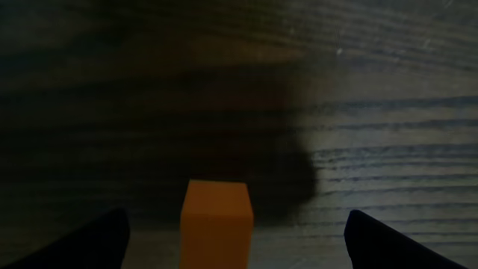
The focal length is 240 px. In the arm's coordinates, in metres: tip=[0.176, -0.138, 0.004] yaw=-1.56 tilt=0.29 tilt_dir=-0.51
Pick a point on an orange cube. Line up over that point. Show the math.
Orange cube: at (216, 223)
Going straight down, the gripper lands at: (234, 224)
Error right in the image ≈ -0.007 m
Error up in the image ≈ 0.007 m
Image right, in the arm's axes = (cos(yaw), sin(yaw)) = (cos(-1.56), sin(-1.56)) = (0.011, -1.000)
Image up, in the arm's axes = (-sin(yaw), cos(yaw)) = (1.000, 0.011)
Move = error right * image right + error up * image up = -0.007 * (0.011, -1.000) + 0.007 * (1.000, 0.011) = (0.007, 0.007) m
Target = tip + move = (0.176, -0.138) + (0.007, 0.007) = (0.183, -0.131) m
Length of the move = sqrt(0.007^2 + 0.007^2) = 0.010 m
Lined up to begin with (within 0.02 m)? 0.010 < 0.02, so yes
